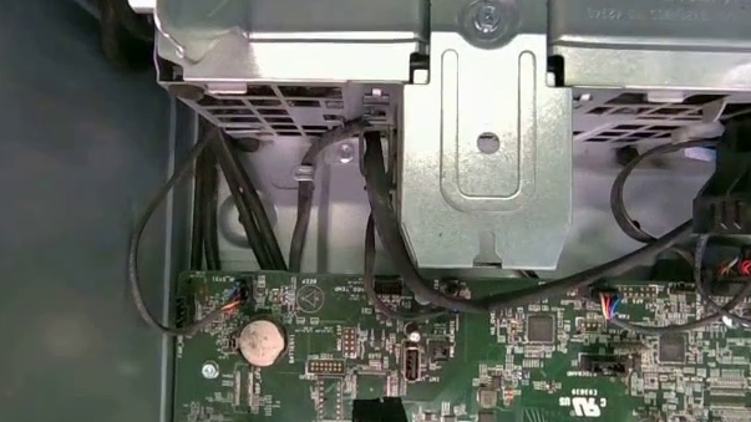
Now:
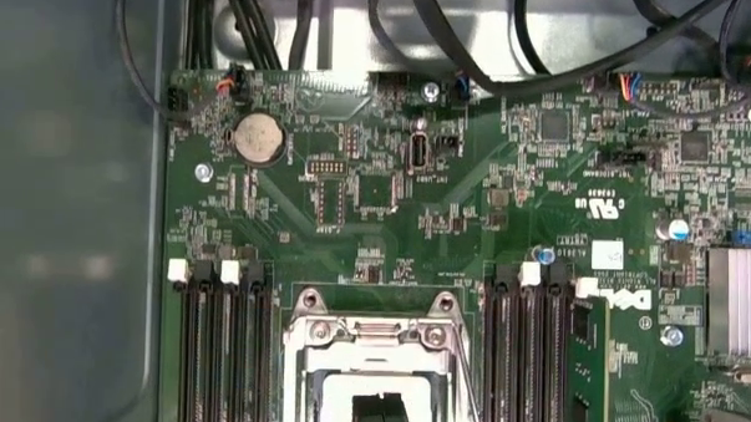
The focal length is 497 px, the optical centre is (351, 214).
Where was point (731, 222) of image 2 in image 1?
[706, 420]
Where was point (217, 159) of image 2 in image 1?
[223, 357]
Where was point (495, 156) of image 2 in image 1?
[484, 356]
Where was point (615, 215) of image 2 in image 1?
[597, 413]
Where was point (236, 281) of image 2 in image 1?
out of view
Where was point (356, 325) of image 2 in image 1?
out of view
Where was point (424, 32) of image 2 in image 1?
hidden
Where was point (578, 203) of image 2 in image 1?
[562, 401]
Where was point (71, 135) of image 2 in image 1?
[91, 410]
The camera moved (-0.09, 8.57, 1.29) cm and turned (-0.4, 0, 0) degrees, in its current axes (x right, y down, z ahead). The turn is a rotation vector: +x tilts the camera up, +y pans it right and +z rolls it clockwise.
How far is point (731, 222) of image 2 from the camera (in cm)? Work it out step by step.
In image 1: (706, 420)
Lens distortion: small
With the camera's turn undone = (706, 420) rotated by (0.4, 0, 0) degrees = (705, 416)
Shift in y = 416 - 222 = 194 px
Pixels from centre = 416 - 214 = 202 px
Depth = (focal length · move down - pixels from centre · move ahead) / shift = (497 · 8.57 - 202 · 1.29) / 194 = (4259.29 - 260.58) / 194 = 3998.71 / 194 = 20.6 cm
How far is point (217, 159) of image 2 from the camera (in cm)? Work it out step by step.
In image 1: (223, 357)
Lens distortion: small
With the camera's turn undone = (223, 357) rotated by (0.4, 0, 0) degrees = (223, 353)
Shift in y = 353 - 159 = 194 px
Pixels from centre = 353 - 214 = 139 px
Depth = (focal length · move down - pixels from centre · move ahead) / shift = (497 · 8.57 - 139 · 1.29) / 194 = (4259.29 - 179.31) / 194 = 4079.98 / 194 = 21.0 cm
